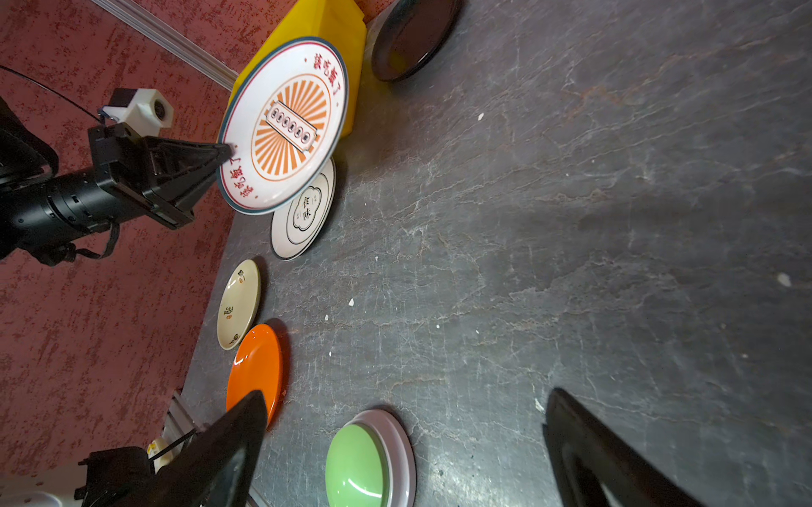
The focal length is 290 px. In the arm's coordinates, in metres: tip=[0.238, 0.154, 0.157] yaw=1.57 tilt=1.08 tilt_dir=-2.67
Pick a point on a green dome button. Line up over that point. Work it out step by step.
Green dome button: pixel (365, 461)
Going straight down, the gripper lands at: (537, 396)
Offset right in the picture: about -0.133 m
Offset up in the picture: about -0.045 m
Picture right, in the arm's axes = (cos(yaw), sin(yaw)) = (cos(1.57), sin(1.57)) = (0.001, 1.000)
Picture up, in the arm's axes = (-sin(yaw), cos(yaw)) = (-1.000, 0.001)
Move = offset right * picture right + offset up * picture up = -0.133 * (0.001, 1.000) + (-0.045) * (-1.000, 0.001) = (0.045, -0.133) m
New position = tip + move = (0.238, 0.154) + (0.045, -0.133) = (0.283, 0.021) m
Length of the move = sqrt(0.045^2 + (-0.133)^2) = 0.140 m
Lined up before the move (within 0.02 m)? 0.140 >= 0.02, so no
